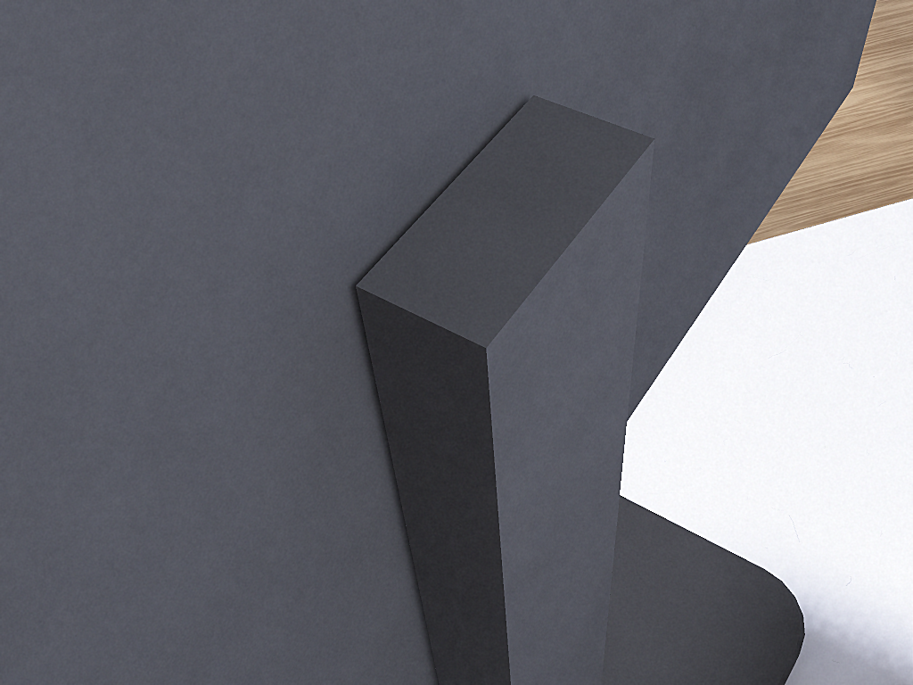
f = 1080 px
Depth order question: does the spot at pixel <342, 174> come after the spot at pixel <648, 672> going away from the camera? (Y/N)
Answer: N
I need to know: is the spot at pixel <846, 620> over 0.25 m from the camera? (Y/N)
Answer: Y
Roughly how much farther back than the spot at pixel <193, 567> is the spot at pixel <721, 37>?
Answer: The gap is 0.118 m.
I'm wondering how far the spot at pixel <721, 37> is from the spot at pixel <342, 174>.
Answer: Straight line: 0.165 m.
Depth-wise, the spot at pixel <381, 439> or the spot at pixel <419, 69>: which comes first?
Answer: The spot at pixel <419, 69>, I think.
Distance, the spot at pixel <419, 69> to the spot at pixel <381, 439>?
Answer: 0.075 m or so.
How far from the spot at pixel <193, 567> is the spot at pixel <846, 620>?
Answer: Around 0.329 m, point to point.
